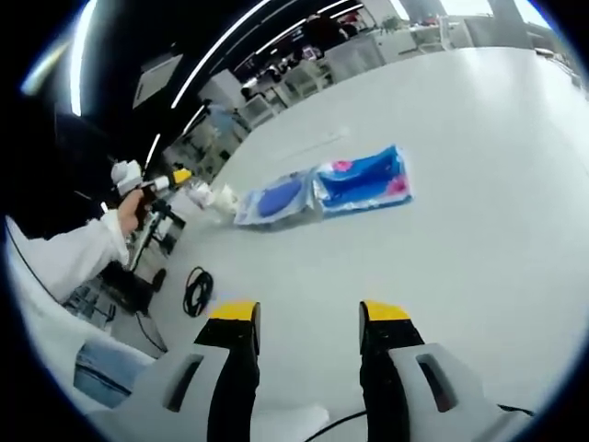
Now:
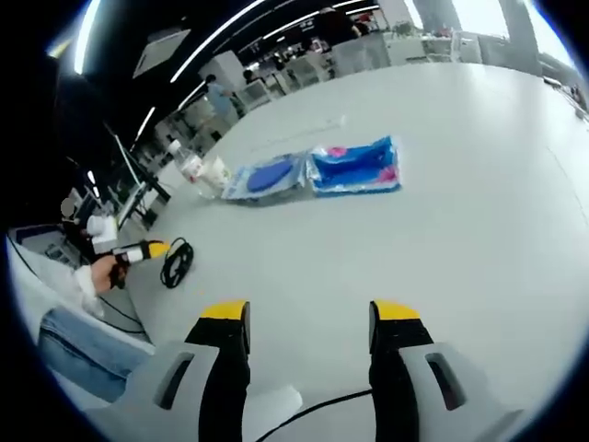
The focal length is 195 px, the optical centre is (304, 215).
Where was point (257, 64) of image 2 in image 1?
[254, 80]
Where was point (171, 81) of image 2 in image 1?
[172, 107]
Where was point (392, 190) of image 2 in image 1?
[403, 202]
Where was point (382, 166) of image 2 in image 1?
[390, 177]
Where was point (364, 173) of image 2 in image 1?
[373, 187]
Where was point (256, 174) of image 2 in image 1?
[265, 197]
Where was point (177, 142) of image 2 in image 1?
[184, 169]
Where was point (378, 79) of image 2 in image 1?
[375, 80]
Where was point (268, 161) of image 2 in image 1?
[276, 182]
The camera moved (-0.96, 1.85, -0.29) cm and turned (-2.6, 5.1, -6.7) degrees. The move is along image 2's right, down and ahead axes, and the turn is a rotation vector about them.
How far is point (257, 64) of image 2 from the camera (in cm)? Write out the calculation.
In image 1: (254, 80)
Lens distortion: too large to triangulate
Depth: about 270.8 cm
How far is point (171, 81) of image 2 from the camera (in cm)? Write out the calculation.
In image 1: (172, 107)
Lens distortion: too large to triangulate
Depth: about 325.5 cm
